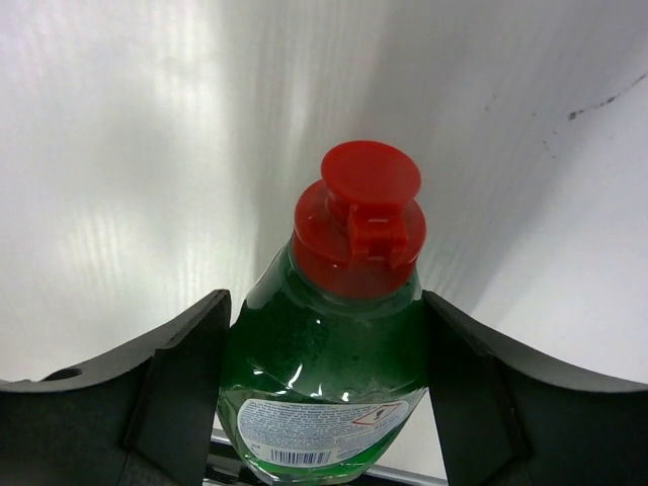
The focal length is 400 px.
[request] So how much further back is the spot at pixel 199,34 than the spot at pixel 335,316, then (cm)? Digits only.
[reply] 2.4
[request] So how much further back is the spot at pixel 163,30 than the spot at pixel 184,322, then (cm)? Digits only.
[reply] 2.3
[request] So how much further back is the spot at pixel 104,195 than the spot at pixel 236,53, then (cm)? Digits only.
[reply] 4.7
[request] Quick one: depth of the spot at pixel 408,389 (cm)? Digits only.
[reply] 12.1
